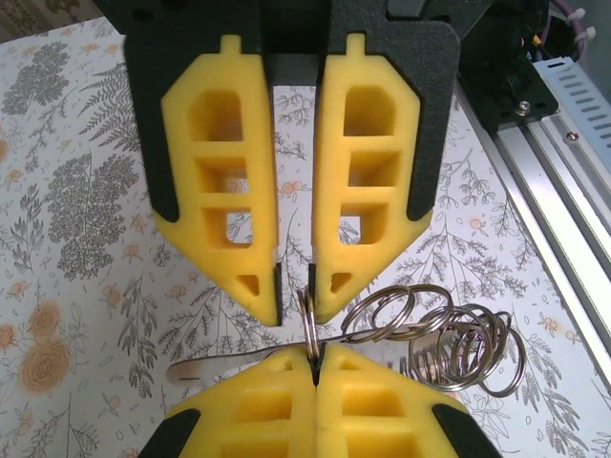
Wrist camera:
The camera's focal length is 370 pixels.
Would a sideways shift to the camera's right take the gripper toward or away from the aluminium rail at pixel (563, 191)?
A) away from B) toward
B
If this shot were displayed unmirrored, unlike a selfie preview, is the aluminium rail at pixel (563, 191) on the right or left of the flat silver blade at pixel (220, 364)?
A) right B) left
A
Suppose the image is a map with north at the bottom. Is the aluminium rail at pixel (563, 191) north of the flat silver blade at pixel (220, 364)?
A) no B) yes
A
